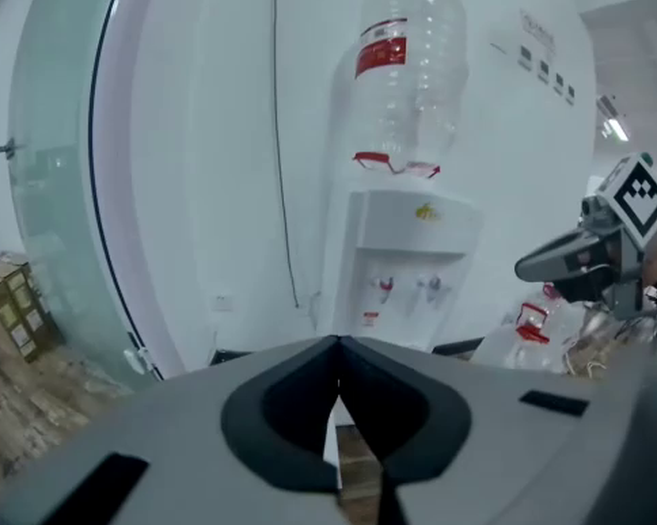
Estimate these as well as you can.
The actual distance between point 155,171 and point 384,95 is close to 21.6 in.
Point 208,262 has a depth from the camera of 25.7 in.
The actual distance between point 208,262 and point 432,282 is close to 27.1 in.
